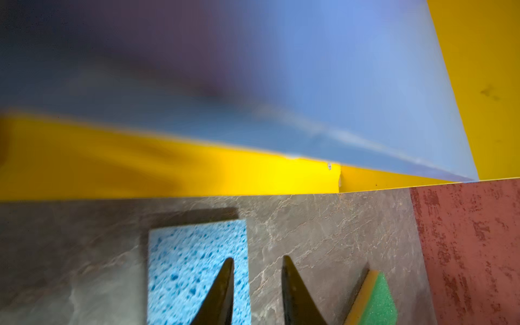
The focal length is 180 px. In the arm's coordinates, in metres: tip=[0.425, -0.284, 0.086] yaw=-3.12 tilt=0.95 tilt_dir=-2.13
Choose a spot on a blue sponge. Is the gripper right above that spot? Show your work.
Blue sponge: pixel (188, 251)
Spot straight below the gripper: (211, 249)
Gap right in the picture ≈ -0.017 m
Gap up in the picture ≈ 0.000 m
Picture right, in the arm's axes = (cos(yaw), sin(yaw)) = (cos(-3.12), sin(-3.12)) = (-1.000, -0.022)
Picture up, in the arm's axes = (-sin(yaw), cos(yaw)) = (0.022, -1.000)
Move = gap right × picture right + gap up × picture up = -0.017 × (-1.000, -0.022) + 0.000 × (0.022, -1.000) = (0.017, 0.000) m
Goal = tip + move = (0.425, -0.284) + (0.017, 0.000) = (0.442, -0.284) m
Distance to move = √(0.017² + 0.000²) = 0.017 m
Lined up (within 0.02 m)? 0.017 < 0.02, so yes
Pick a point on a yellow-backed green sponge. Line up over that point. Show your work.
Yellow-backed green sponge: pixel (372, 310)
Spot straight below the gripper: (211, 249)
Gap right in the picture ≈ 0.235 m
Gap up in the picture ≈ -0.095 m
Picture right, in the arm's axes = (cos(yaw), sin(yaw)) = (cos(-3.12), sin(-3.12)) = (-1.000, -0.022)
Picture up, in the arm's axes = (-sin(yaw), cos(yaw)) = (0.022, -1.000)
Move = gap right × picture right + gap up × picture up = 0.235 × (-1.000, -0.022) + (-0.095) × (0.022, -1.000) = (-0.237, 0.090) m
Goal = tip + move = (0.425, -0.284) + (-0.237, 0.090) = (0.188, -0.194) m
Distance to move = √((-0.237)² + 0.090²) = 0.254 m
Lined up already (within 0.02 m)? 0.254 ≥ 0.02, so no
